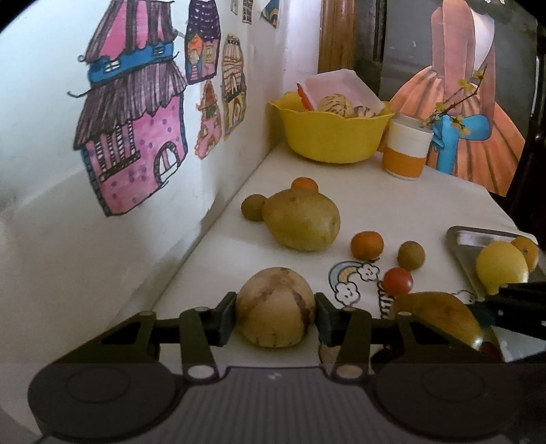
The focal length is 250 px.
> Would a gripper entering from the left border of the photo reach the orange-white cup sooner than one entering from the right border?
no
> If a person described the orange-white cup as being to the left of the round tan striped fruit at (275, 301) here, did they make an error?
yes
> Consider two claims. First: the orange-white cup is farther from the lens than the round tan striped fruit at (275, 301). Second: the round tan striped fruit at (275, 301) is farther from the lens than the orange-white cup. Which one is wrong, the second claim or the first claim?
the second claim
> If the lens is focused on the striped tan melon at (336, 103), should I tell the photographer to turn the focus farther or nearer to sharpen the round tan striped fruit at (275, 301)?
nearer
